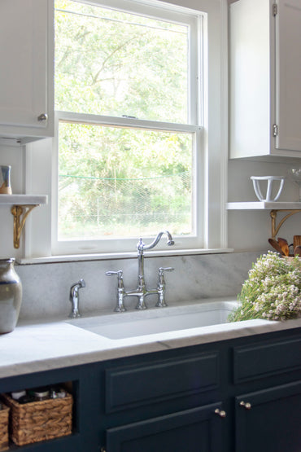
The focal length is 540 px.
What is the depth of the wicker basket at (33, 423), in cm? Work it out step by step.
Edge pixels: (2, 397), (72, 397)
True span ≈ 21.9 cm
Span in pixels = 72 - 2 = 70 px
Depth = focal length * true span / span in pixels = 540 * 21.9 / 70 = 168.9 cm
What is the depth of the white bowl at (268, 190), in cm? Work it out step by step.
Edge pixels: (250, 179), (284, 179)
True span ≈ 18.5 cm
Span in pixels = 284 - 250 = 34 px
Depth = focal length * true span / span in pixels = 540 * 18.5 / 34 = 293.8 cm
